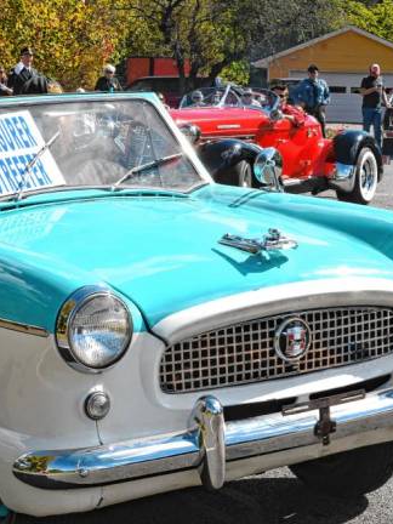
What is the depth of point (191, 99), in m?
16.688
